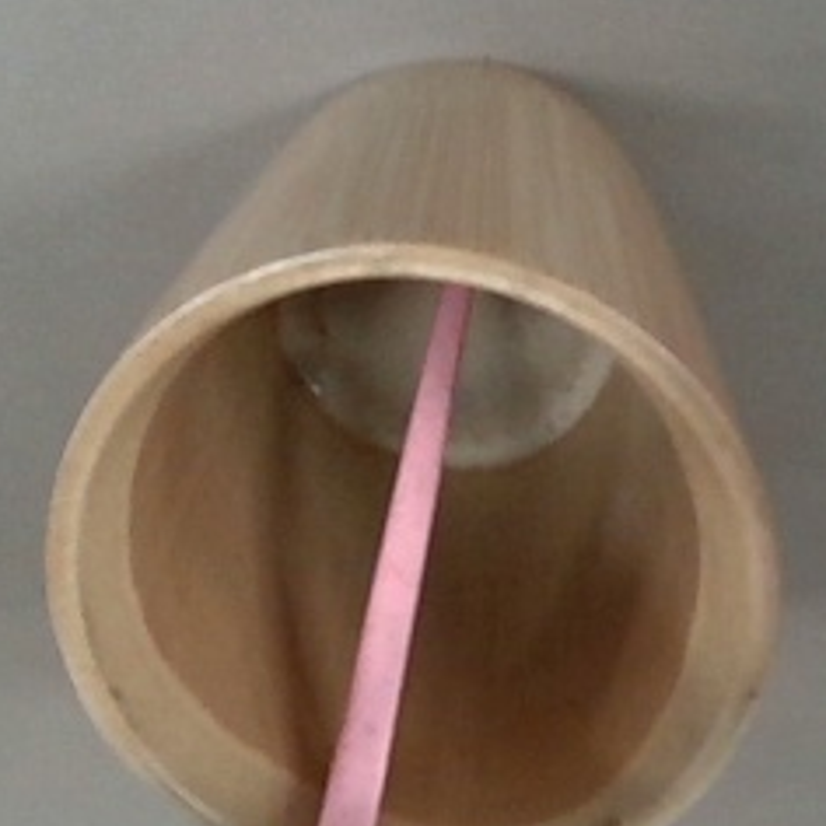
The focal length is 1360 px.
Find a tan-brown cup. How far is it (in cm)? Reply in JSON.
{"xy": [593, 645], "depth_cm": 19.1}
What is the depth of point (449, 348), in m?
0.203
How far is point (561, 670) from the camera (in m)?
0.192
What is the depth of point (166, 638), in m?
0.171
